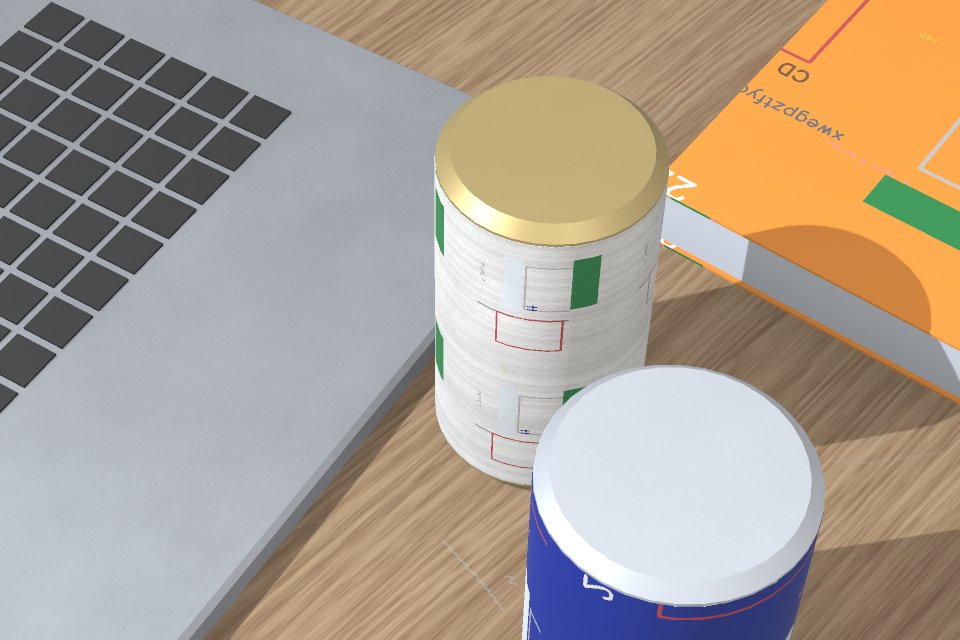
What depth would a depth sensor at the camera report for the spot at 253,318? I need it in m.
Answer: Estimated at 0.654 m.
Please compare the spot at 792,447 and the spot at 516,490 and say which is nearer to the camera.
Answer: The closer one is the spot at 792,447.
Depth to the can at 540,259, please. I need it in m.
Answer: It's about 0.539 m away.
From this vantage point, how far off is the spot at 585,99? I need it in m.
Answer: Maybe 0.565 m.
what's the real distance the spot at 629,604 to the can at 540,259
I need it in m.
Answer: It's about 0.105 m.
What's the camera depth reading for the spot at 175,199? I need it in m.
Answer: 0.687 m from the camera.
